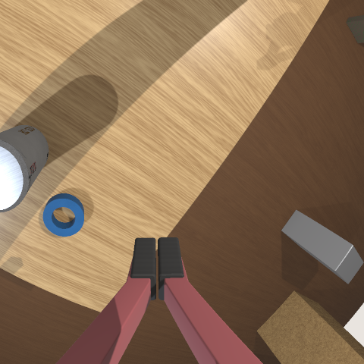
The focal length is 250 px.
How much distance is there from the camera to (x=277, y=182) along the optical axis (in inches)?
56.96

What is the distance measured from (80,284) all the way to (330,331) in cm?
195.2

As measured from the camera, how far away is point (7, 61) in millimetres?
233

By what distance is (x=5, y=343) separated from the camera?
3.819 feet

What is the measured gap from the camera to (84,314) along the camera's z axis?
1283mm

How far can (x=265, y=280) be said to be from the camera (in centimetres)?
171.7

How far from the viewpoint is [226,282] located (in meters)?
1.569

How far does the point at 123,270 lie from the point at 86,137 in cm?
21.5

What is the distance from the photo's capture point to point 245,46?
1.095 ft

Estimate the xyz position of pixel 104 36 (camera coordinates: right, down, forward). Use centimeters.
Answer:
(-9.2, -18.1, 26.7)

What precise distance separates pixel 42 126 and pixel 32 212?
0.388ft

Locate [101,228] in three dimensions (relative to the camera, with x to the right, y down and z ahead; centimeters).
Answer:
(-11.3, 6.7, 34.5)

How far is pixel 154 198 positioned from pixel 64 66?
21.6 centimetres

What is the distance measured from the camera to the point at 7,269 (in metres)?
0.310

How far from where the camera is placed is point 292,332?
1696 mm

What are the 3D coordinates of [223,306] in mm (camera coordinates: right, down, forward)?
(309, 885, 1652)
